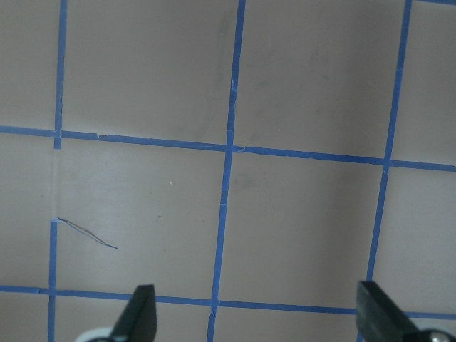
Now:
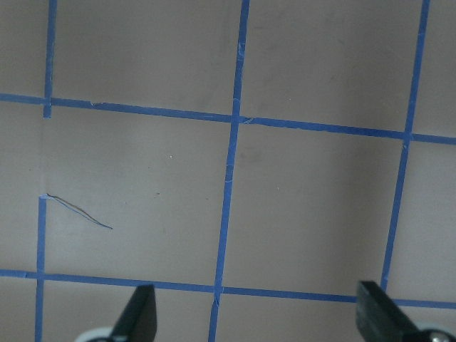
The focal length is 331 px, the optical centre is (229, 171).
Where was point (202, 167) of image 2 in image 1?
[199, 192]
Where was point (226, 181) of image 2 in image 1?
[222, 204]
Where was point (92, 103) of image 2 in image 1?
[99, 135]
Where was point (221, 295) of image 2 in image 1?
[218, 308]
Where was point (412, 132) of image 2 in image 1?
[391, 158]
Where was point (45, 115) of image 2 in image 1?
[55, 146]
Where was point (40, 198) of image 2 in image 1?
[51, 221]
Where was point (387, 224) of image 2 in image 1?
[369, 242]
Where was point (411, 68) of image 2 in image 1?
[390, 100]
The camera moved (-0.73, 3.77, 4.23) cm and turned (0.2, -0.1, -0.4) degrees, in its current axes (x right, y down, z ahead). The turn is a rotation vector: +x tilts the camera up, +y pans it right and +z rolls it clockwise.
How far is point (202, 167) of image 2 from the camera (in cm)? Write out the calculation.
Match in image 1: (199, 192)
Lens distortion: small
Without the rotation = (199, 192) rotated by (-0.2, 0.1, 0.4) degrees = (199, 193)
Parallax in y = 193 - 167 = 26 px
Pixels from centre = 193 - 171 = 22 px
Depth = (focal length × move down - pixels from centre × move ahead) / parallax = (331 × 3.77 - 22 × 4.23) / 26 = (1247.87 - 93.06) / 26 = 1154.81 / 26 = 44.4 cm
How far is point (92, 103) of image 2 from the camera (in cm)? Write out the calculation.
Match in image 1: (99, 135)
Lens distortion: small
Without the rotation = (99, 135) rotated by (-0.2, 0.1, 0.4) degrees = (100, 135)
Parallax in y = 135 - 103 = 32 px
Pixels from centre = 135 - 171 = -36 px
Depth = (focal length × move down - pixels from centre × move ahead) / parallax = (331 × 3.77 - (-36) × 4.23) / 32 = (1247.87 - (-152.28)) / 32 = 1400.15 / 32 = 43.8 cm
